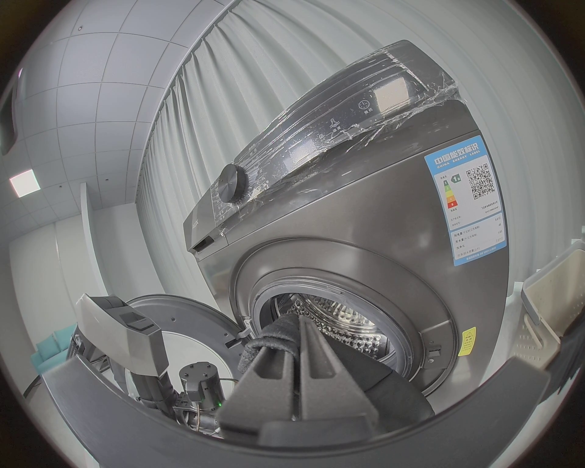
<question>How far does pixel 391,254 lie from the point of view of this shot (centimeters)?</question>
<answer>15.1 cm</answer>
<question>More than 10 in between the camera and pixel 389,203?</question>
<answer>No</answer>
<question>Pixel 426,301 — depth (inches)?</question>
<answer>5.6 in</answer>
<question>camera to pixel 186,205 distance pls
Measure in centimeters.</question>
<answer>135.5 cm</answer>
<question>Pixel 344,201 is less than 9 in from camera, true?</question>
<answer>Yes</answer>
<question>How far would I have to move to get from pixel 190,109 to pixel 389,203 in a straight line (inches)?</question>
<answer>71.6 in</answer>
